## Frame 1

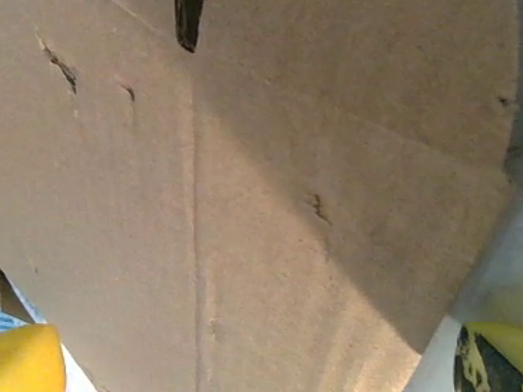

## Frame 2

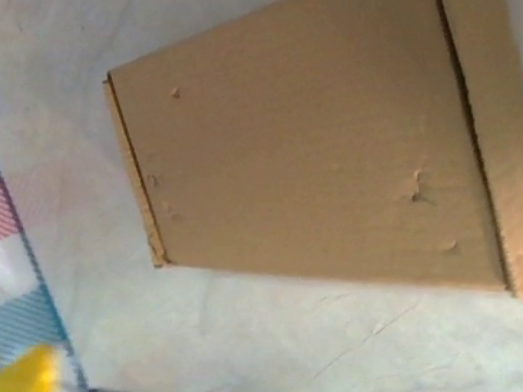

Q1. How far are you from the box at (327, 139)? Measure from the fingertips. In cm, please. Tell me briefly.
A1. approx 21.1 cm

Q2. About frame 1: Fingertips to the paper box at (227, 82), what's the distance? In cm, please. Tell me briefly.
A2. Something like 4.7 cm.

